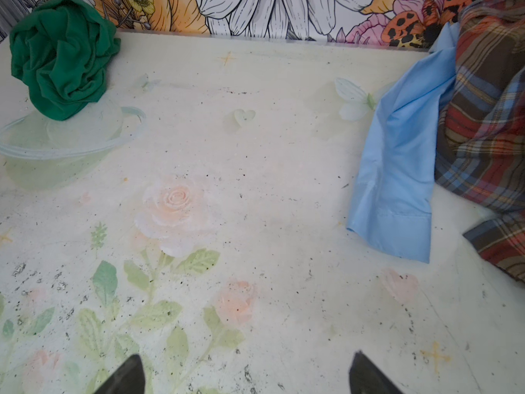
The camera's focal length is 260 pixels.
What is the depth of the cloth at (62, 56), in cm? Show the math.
Physical size ~ 16.5 cm
Edges: (25, 84), (110, 22)
Size in the image = sqrt((110 - 25)**2 + (84 - 22)**2) = 105 px
Distance from the camera = focal length * physical size / size in the image = 260 * 16.5 / 105 = 40.9 cm
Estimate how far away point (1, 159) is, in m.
0.419
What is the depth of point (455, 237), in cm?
28.9
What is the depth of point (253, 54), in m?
0.457
